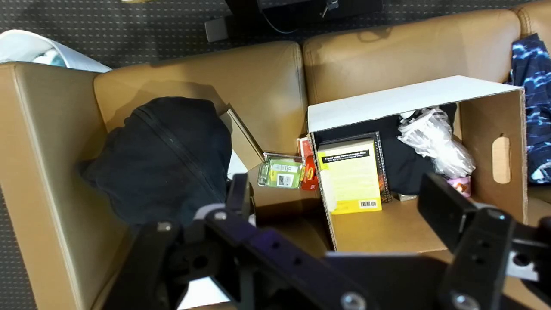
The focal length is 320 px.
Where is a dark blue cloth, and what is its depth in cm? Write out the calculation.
Location: (536, 98)
Endpoints: (528, 35), (528, 181)
Size in pixels = 181 − 35 = 146 px
True size ≈ 39.6 cm
Depth = focal length × true size / size in pixels = 320 × 39.6 / 146 = 86.8 cm
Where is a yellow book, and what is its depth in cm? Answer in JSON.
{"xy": [351, 177], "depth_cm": 82.6}
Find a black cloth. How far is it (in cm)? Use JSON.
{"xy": [402, 159], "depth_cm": 83.2}
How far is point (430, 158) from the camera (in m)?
0.825
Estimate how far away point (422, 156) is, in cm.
82.6
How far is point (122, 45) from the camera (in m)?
1.129
